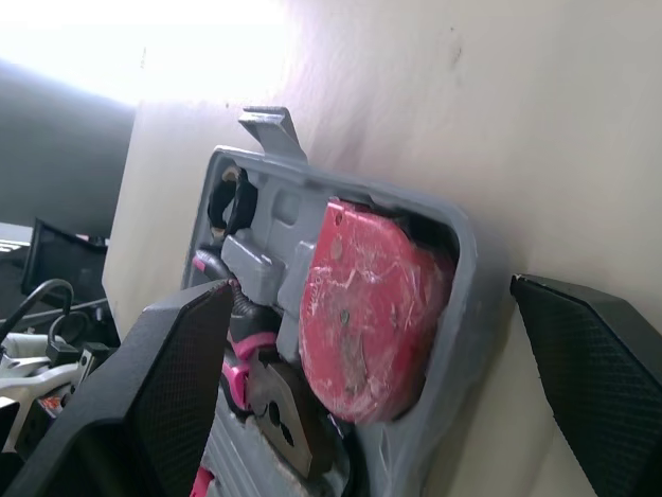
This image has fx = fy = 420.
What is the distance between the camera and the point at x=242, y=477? ~17.3 centimetres
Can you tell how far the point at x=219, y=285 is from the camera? ~9.7 centimetres
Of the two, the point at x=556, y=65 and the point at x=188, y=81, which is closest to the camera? the point at x=556, y=65
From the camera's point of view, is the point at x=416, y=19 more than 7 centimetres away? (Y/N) Y
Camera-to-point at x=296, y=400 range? ~14.1 centimetres
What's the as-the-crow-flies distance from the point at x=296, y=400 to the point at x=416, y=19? ~13.5 centimetres
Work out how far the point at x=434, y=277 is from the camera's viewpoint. ~9.4 centimetres
